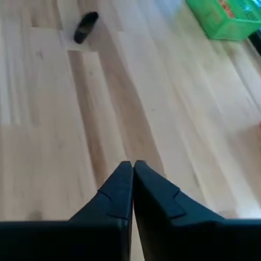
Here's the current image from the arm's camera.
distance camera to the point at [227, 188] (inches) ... 12
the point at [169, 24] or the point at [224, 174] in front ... point at [224, 174]
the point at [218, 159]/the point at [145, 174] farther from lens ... point at [218, 159]
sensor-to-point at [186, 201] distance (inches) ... 3
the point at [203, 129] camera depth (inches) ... 14
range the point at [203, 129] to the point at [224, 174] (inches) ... 3
